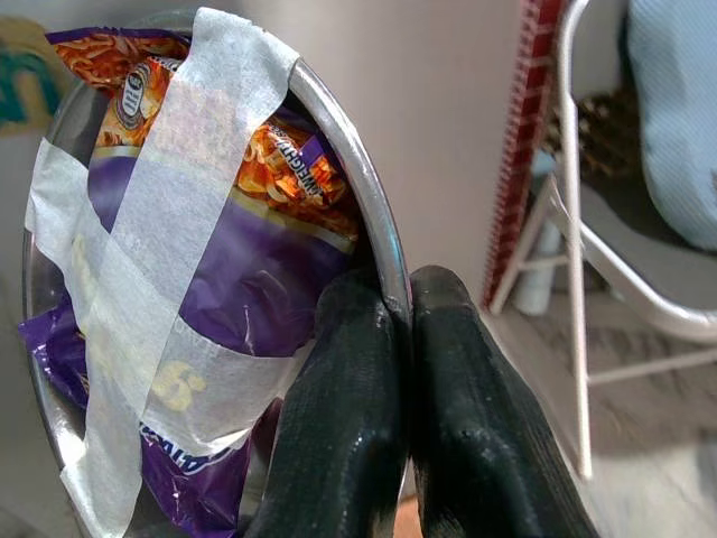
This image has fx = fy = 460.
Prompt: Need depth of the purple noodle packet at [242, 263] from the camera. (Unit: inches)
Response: 4.1 inches

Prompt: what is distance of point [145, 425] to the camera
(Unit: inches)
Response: 5.0 inches

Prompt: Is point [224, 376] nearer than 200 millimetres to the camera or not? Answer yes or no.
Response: Yes

